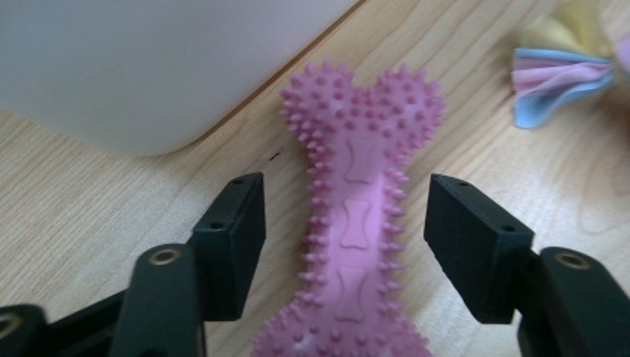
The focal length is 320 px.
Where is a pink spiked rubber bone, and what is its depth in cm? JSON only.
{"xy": [360, 127], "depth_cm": 9.6}
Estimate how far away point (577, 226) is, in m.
0.123
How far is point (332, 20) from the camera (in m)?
0.133
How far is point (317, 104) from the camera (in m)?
0.099
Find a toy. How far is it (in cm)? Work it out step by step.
Pixel: (563, 70)
Edge pixels: (539, 19), (581, 97)
Span in the image = √((581 − 539)² + (97 − 19)²) = 89 px
True span ≈ 3.4 cm
Depth = focal length × true span ÷ span in the image = 320 × 3.4 ÷ 89 = 12.2 cm
